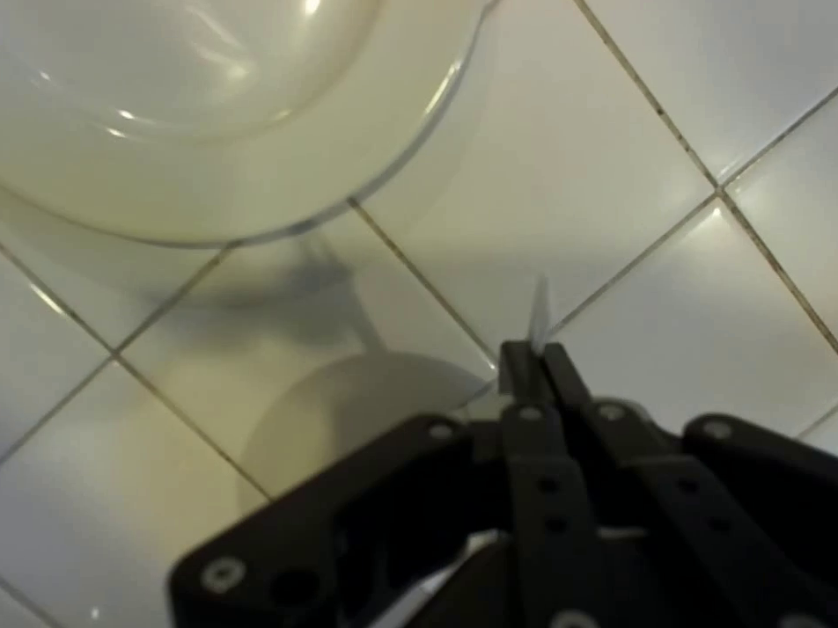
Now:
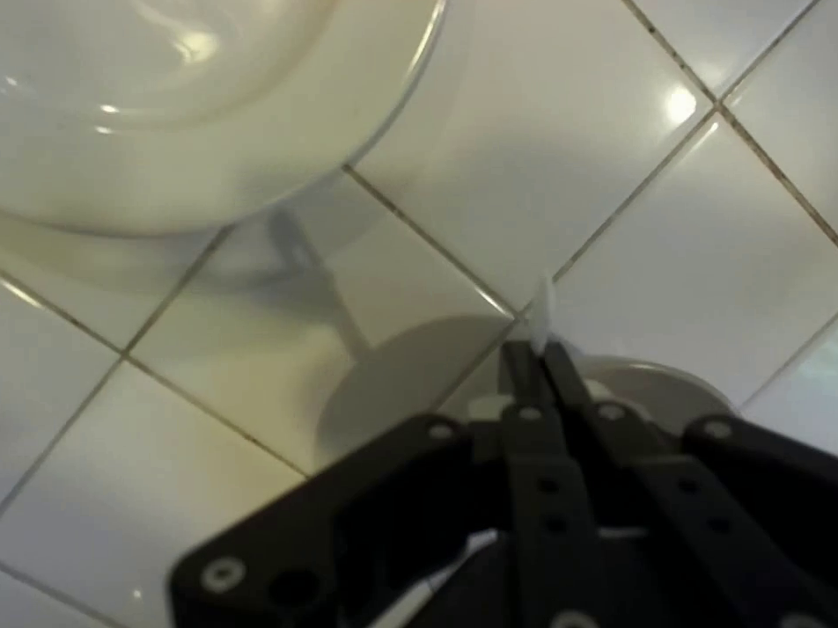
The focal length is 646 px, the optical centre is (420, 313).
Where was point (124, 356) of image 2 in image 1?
[115, 355]
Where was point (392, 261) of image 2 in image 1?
[385, 299]
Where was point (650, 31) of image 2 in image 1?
[659, 112]
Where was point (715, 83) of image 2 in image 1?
[718, 169]
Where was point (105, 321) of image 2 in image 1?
[101, 318]
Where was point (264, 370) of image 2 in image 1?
[247, 388]
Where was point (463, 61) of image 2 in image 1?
[477, 118]
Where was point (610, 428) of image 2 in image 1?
on the gripper
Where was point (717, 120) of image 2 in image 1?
[718, 206]
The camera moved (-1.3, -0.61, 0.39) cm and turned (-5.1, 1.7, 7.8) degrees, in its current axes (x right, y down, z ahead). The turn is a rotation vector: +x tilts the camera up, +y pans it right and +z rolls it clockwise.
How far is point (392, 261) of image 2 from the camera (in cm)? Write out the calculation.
Match in image 1: (385, 299)
Lens distortion: small
Corrected for the turn = (385, 299) rotated by (5.1, -1.7, -7.8) degrees = (360, 248)
Parallax in x = 360 - 392 = -32 px
Pixels from centre = 360 - 420 = -60 px
Depth = (focal length × move right - pixels from centre × move ahead) / parallax = (646 × (-1.3) - (-60) × 0.39) / (-32) = (-839.8 - (-23.4)) / (-32) = -816.4 / (-32) = 25.5 cm
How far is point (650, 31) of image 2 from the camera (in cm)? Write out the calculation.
Match in image 1: (659, 112)
Lens distortion: small
Corrected for the turn = (659, 112) rotated by (5.1, -1.7, -7.8) degrees = (611, 19)
Parallax in x = 611 - 650 = -39 px
Pixels from centre = 611 - 420 = 191 px
Depth = (focal length × move right - pixels from centre × move ahead) / parallax = (646 × (-1.3) - 191 × 0.39) / (-39) = (-839.8 - 74.49) / (-39) = -914.29 / (-39) = 23.4 cm
